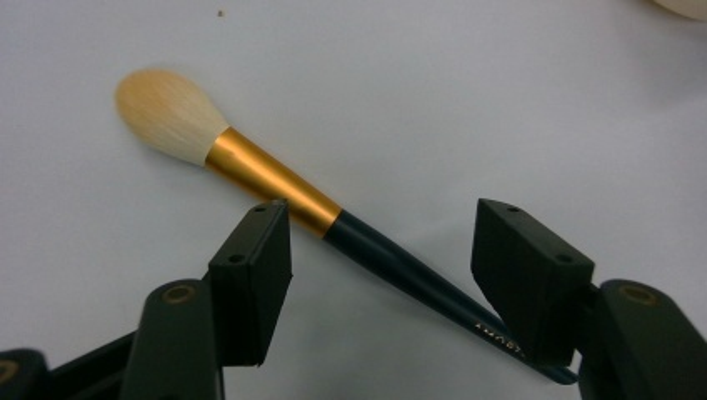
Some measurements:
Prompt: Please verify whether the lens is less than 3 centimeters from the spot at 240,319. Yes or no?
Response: No.

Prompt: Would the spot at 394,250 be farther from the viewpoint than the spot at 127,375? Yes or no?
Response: Yes.

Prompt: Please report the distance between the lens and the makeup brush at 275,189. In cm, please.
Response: About 12.5 centimeters.

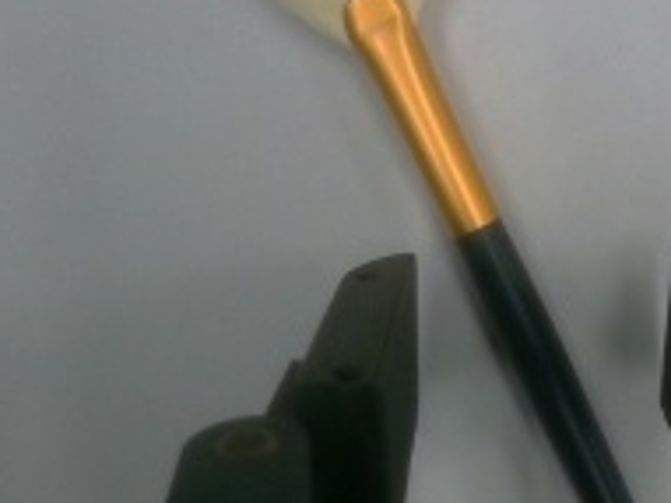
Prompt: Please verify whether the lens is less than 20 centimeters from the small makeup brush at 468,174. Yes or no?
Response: Yes.

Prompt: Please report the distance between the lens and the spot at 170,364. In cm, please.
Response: About 12.2 centimeters.

